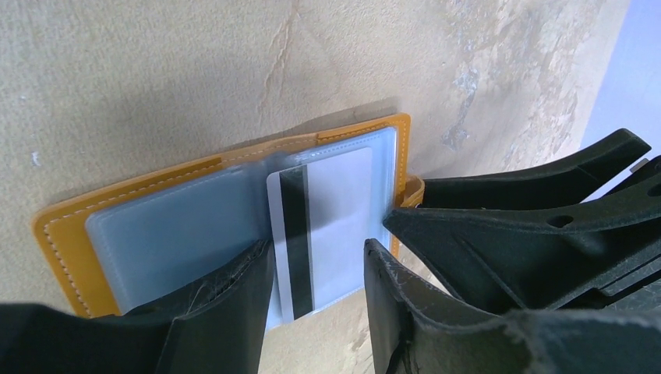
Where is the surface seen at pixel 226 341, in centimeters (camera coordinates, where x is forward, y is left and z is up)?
(8.2, 2.7, -3.7)

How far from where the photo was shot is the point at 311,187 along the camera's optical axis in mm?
148

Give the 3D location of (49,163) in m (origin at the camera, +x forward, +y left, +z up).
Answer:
(0.094, 0.081, 0.008)

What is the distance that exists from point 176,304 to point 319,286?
4.21 inches

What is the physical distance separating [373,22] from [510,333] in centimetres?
14.9

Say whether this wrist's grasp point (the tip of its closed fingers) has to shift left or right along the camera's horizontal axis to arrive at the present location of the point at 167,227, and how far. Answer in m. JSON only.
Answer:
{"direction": "left", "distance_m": 0.051}

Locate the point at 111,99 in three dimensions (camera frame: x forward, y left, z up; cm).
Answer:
(9.8, 6.6, 2.7)

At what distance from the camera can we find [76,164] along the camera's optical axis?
9.8cm

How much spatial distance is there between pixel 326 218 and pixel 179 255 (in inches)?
2.60

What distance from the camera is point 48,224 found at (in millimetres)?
96

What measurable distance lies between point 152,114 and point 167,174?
20 mm

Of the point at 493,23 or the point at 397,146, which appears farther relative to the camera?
the point at 493,23

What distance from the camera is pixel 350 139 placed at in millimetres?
155

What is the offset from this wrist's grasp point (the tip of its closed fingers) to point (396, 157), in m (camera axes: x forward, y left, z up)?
(0.029, -0.040, 0.042)

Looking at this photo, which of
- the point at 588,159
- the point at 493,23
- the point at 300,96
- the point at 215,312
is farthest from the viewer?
the point at 493,23

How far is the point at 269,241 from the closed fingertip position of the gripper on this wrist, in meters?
0.022

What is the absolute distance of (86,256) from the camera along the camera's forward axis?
104mm

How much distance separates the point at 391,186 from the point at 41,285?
0.486ft

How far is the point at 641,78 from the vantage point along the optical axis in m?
0.440

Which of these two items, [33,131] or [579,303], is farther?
[579,303]

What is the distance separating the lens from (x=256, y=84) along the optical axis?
126 millimetres

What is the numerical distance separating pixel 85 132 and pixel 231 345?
7.4cm

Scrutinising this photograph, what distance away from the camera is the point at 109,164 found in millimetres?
104

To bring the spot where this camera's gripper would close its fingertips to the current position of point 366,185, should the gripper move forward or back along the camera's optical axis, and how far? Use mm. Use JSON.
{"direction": "forward", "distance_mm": 21}

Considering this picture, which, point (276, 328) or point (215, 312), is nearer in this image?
point (215, 312)

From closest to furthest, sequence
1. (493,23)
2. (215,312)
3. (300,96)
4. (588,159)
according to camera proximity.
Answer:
(215,312), (300,96), (588,159), (493,23)

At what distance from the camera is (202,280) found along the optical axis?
93 millimetres
